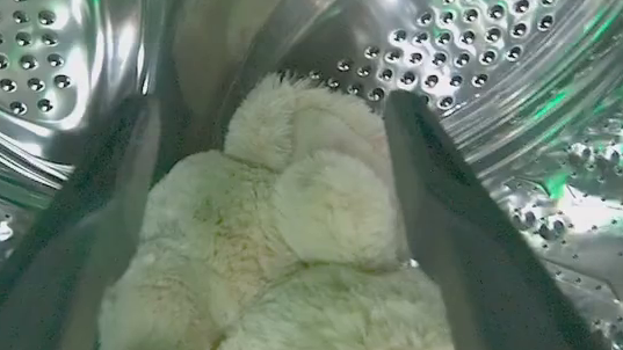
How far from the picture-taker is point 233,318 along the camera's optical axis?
0.221 meters

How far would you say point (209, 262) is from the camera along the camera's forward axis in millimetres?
228

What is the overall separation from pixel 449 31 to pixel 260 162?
0.149 m

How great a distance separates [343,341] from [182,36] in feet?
0.607

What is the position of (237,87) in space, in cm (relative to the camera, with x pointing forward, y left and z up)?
(32.7, 4.5, 5.1)

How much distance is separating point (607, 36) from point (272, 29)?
20.2 cm

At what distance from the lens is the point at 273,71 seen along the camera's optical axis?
330mm

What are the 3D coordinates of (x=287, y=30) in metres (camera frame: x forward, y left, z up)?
(0.322, 0.016, 0.083)

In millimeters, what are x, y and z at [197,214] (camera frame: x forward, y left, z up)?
(243, 49, -17)

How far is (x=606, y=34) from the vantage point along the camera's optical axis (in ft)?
1.102

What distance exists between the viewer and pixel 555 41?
34.9 cm

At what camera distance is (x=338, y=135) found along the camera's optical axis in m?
0.264

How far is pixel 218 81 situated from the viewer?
32.4 centimetres

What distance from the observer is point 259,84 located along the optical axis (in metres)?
0.313

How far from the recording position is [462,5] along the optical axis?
327 millimetres
